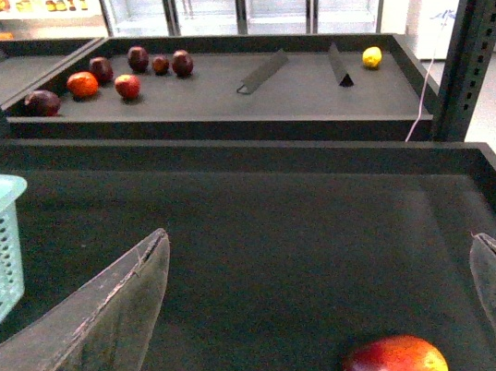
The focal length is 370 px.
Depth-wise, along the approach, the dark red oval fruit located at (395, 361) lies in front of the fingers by 158 mm.
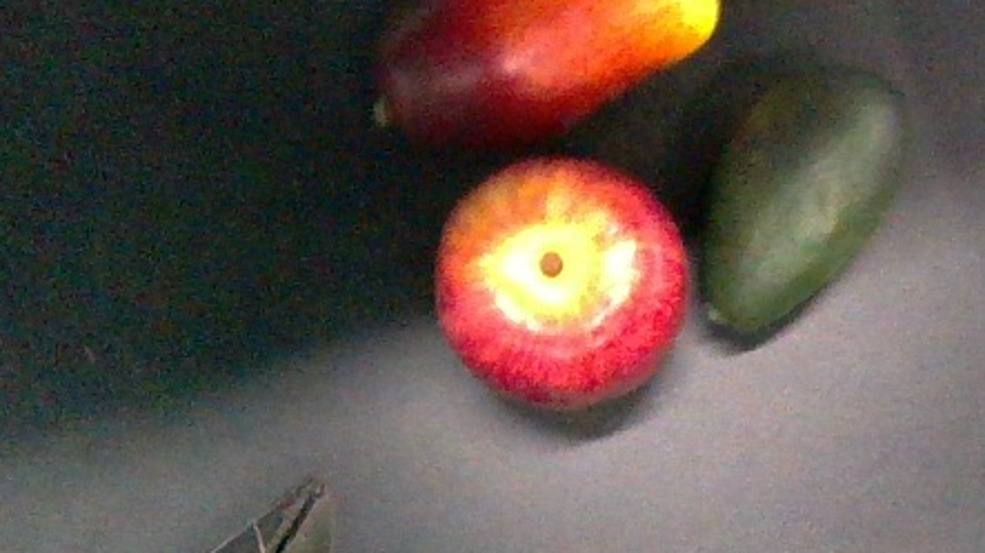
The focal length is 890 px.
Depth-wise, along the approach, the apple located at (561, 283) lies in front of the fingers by 127 mm.
